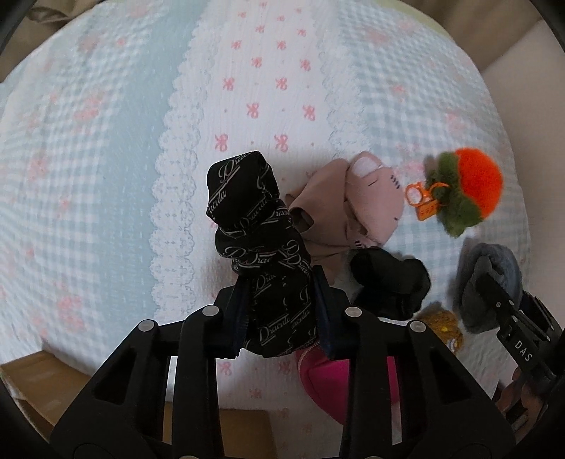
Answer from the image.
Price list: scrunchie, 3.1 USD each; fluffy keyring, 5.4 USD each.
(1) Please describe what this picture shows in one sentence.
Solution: A black gripper is positioned over a patterned cloth on which several hair scrunchies and a fluffy orange and green item are lying, with part of a brown box visible in the lower left corner.
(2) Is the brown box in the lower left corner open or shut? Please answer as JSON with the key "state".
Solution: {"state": "open"}
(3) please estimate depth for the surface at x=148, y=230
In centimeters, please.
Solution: Depth: 13.0 centimeters.
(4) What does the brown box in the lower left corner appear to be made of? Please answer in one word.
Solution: Cardboard
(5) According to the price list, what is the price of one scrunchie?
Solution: One scrunchie costs 3.1 USD.
